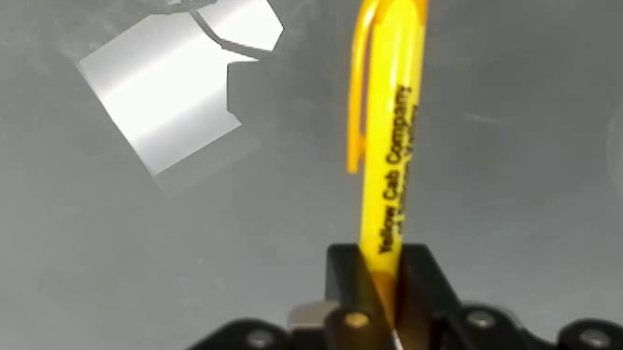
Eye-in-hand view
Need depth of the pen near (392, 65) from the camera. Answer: 14.1 cm
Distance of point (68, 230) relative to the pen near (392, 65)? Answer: 15.0 cm
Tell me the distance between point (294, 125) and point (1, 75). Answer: 9.9 cm
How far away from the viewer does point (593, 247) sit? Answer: 24.7 cm
